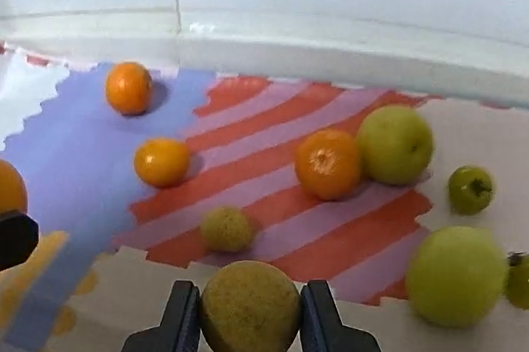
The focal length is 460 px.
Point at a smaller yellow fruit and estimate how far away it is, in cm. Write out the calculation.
Position in the image: (228, 231)
Opposite edges: (200, 229), (253, 229)
Span in pixels = 253 - 200 = 53 px
Actual span ≈ 2.8 cm
Depth = focal length × actual span / span in pixels = 460 × 2.8 / 53 = 24.3 cm
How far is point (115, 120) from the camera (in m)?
0.357
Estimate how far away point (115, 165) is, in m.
0.312
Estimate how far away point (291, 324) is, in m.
0.104
